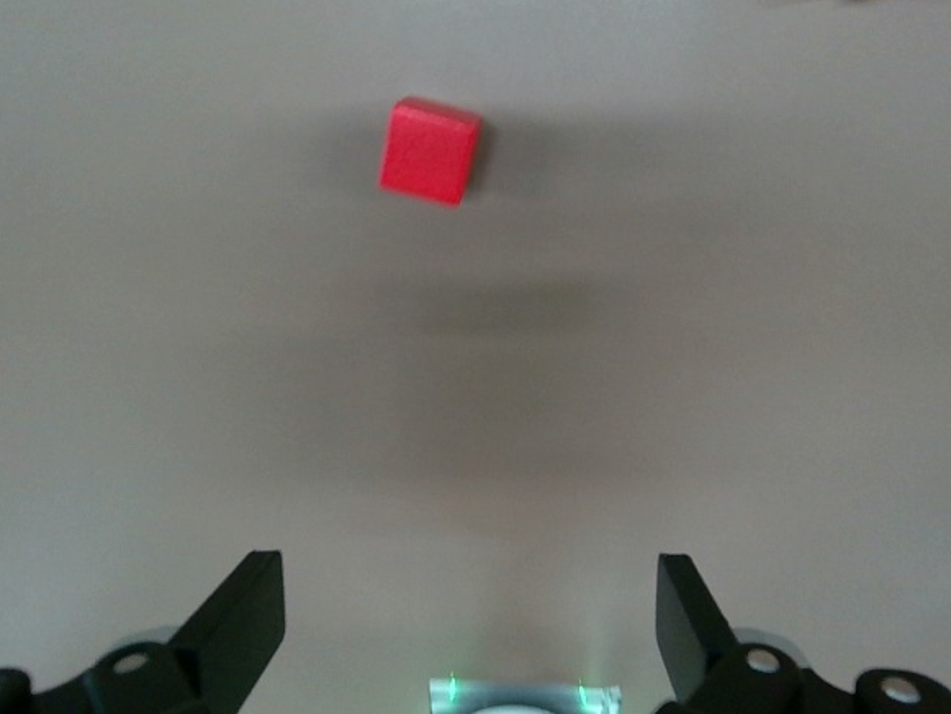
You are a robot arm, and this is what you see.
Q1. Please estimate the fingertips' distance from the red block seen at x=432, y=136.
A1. 27.0 centimeters

